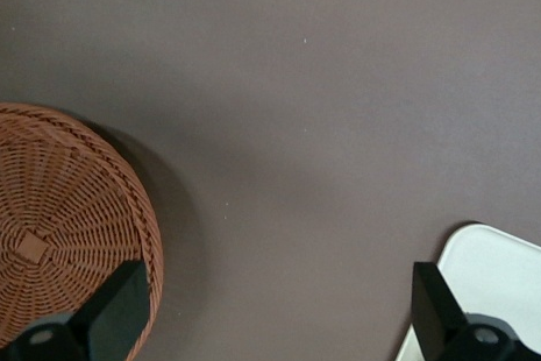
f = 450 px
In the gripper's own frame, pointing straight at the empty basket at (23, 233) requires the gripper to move down.
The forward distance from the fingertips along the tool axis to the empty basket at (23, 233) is 27.6 centimetres.
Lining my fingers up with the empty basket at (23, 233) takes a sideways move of 28.2 centimetres to the left.
